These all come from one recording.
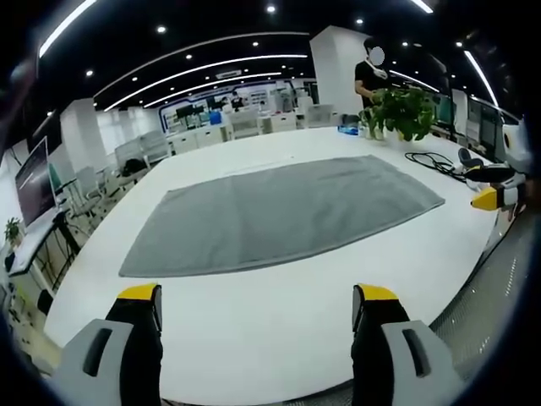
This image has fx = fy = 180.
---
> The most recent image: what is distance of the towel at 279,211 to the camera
34.1 cm
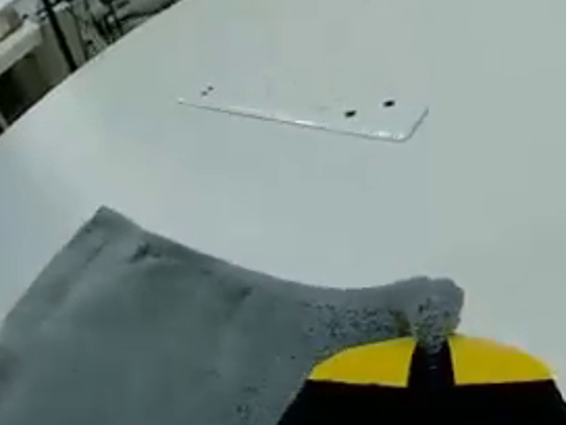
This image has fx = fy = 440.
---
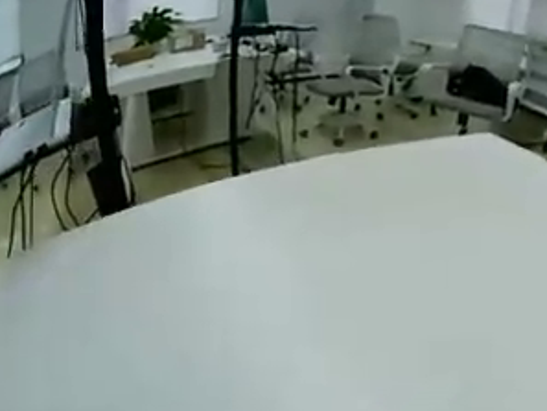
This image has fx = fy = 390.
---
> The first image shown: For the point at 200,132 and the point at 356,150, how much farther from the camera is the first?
184.4 cm
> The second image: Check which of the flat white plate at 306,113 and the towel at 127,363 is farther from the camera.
the flat white plate
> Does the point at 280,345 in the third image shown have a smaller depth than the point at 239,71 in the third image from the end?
yes
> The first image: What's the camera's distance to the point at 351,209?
30.8 cm
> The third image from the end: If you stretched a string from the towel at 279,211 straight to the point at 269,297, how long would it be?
17.9 cm
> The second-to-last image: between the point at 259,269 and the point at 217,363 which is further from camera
the point at 259,269
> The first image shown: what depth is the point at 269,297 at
19.2 cm
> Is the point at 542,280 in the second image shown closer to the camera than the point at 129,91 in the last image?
yes
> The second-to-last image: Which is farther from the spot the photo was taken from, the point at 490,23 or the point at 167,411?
the point at 490,23
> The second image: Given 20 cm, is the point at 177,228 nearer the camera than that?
no
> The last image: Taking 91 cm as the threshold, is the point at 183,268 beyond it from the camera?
no
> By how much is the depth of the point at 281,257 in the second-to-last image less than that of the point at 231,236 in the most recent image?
18.7 cm
